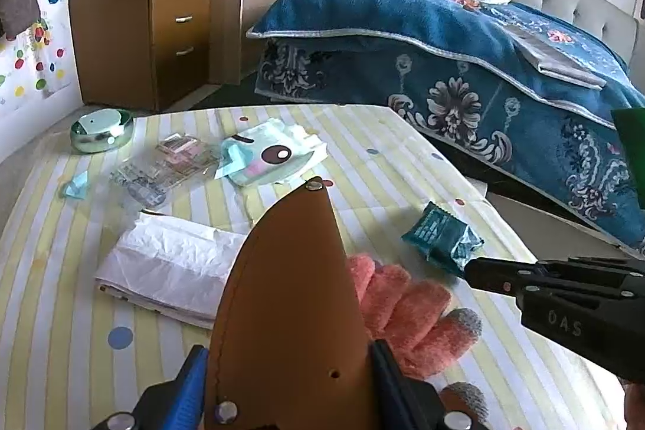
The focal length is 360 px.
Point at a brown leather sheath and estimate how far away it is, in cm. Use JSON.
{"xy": [295, 339], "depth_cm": 11.0}
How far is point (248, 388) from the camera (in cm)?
10.2
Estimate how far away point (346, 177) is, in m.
0.306
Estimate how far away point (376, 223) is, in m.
0.266
